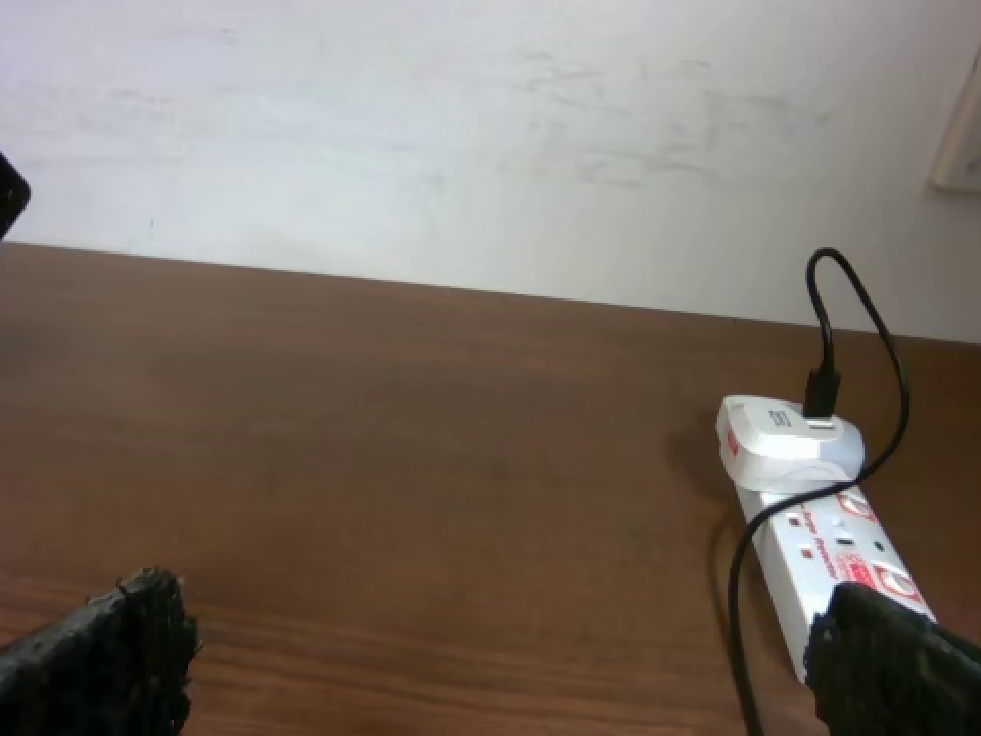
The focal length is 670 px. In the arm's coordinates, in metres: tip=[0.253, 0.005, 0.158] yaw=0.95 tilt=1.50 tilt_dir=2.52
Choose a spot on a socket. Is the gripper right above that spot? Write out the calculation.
Socket: pixel (843, 563)
Spot straight below the gripper: below the image
Gap right in the image ≈ 0.170 m
Gap up in the image ≈ 0.166 m
Image right, in the arm's axes = (cos(yaw), sin(yaw)) = (cos(0.95), sin(0.95)) = (0.582, 0.813)
Image up, in the arm's axes = (-sin(yaw), cos(yaw)) = (-0.813, 0.582)
Move = gap right × image right + gap up × image up = 0.170 × (0.582, 0.813) + 0.166 × (-0.813, 0.582) = (-0.036, 0.235) m
Goal = tip + move = (0.253, 0.005) + (-0.036, 0.235) = (0.217, 0.240) m
Distance to move = √((-0.036)² + 0.235²) = 0.238 m
Lined up (within 0.02 m)? 0.238 ≥ 0.02, so no
